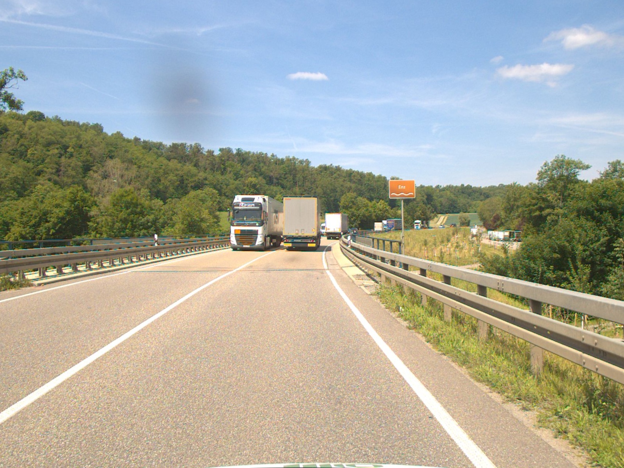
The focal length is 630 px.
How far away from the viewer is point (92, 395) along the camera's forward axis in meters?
5.69

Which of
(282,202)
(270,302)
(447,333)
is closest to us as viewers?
(447,333)

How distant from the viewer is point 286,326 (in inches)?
396

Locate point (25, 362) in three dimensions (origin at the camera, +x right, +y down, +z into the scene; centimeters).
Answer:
(-325, 139, 709)

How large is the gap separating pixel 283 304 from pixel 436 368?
19.7 feet

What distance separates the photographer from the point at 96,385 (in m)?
6.17

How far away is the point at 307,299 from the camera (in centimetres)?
1400

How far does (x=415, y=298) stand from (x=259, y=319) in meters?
3.98

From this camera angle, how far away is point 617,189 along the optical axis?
52.0 meters

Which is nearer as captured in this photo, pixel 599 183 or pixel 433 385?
pixel 433 385

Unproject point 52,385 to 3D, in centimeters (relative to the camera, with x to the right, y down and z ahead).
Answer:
(-253, 140, 610)

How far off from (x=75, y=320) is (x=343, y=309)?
4935 mm

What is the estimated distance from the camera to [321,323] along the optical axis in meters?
10.5

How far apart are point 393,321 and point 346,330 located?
1.31m

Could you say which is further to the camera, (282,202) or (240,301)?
(282,202)

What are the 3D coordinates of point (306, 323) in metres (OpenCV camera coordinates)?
(-0.10, 1.43, 10.64)

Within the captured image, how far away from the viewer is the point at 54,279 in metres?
17.6

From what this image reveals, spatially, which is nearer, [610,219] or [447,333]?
[447,333]

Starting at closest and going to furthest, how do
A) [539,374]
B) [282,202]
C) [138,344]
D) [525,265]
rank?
[539,374] < [138,344] < [282,202] < [525,265]

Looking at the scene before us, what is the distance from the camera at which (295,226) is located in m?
46.0

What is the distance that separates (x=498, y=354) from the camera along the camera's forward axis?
7492 mm

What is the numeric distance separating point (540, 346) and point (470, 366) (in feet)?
2.64

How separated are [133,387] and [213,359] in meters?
1.53
